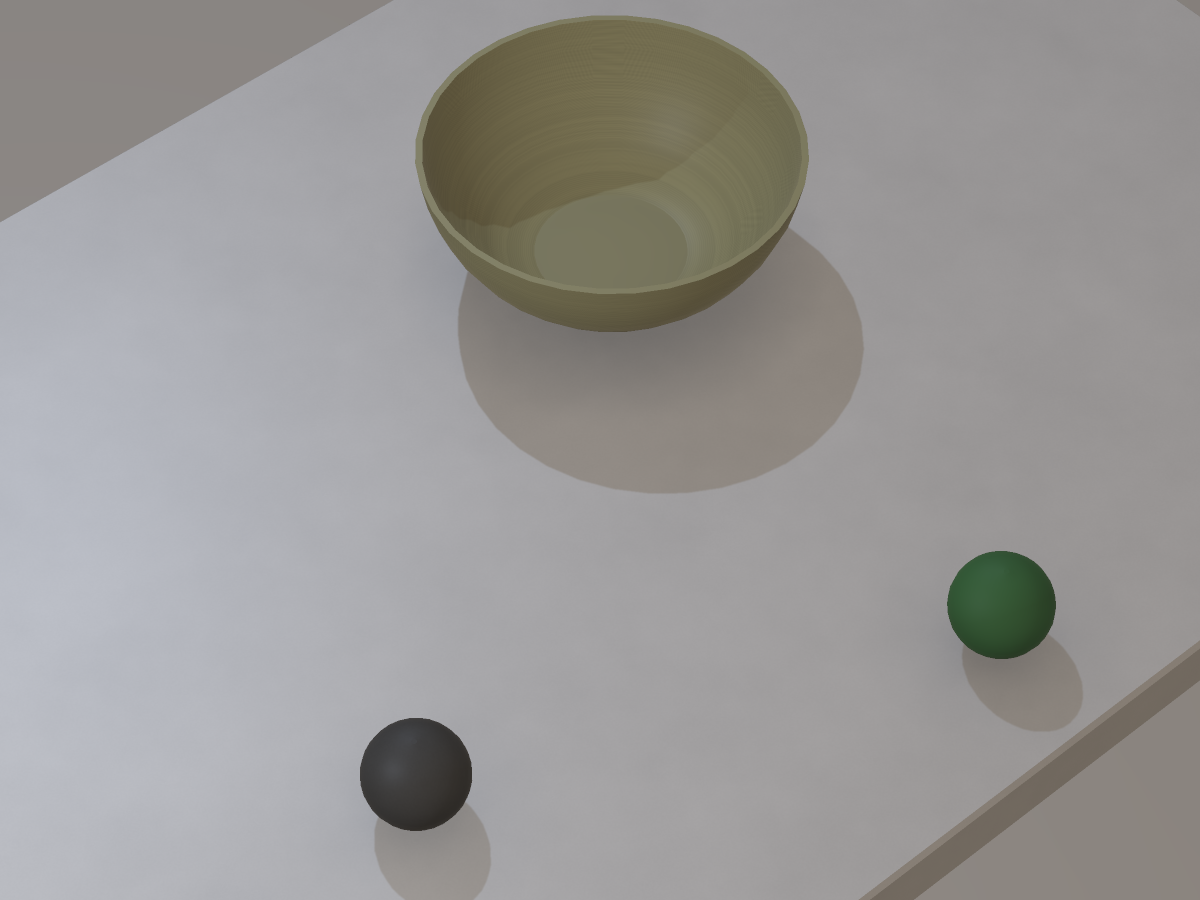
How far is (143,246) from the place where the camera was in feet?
5.010

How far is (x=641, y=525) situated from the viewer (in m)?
1.426

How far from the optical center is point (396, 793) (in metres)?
1.300

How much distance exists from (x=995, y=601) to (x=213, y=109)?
1.497 feet

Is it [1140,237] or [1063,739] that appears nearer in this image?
[1063,739]

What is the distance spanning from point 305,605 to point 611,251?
0.752 feet

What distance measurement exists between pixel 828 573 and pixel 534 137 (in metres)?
0.260

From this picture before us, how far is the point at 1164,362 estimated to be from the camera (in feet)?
4.874

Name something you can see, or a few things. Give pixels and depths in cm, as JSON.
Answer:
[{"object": "ball", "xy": [1001, 604], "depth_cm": 135.2}]

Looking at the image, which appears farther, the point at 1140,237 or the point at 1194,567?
the point at 1140,237

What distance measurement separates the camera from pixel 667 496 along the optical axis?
143.6 centimetres

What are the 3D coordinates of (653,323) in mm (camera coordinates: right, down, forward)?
(22, -53, 1453)

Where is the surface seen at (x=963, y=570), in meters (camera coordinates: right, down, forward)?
(0.143, 0.048, 1.369)

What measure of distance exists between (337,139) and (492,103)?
0.279 feet

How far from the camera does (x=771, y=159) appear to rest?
4.950 feet

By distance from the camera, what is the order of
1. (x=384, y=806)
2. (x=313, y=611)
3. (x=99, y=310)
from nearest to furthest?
(x=384, y=806), (x=313, y=611), (x=99, y=310)

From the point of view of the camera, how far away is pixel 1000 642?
1.357 m

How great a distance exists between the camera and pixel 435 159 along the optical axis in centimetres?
149.4
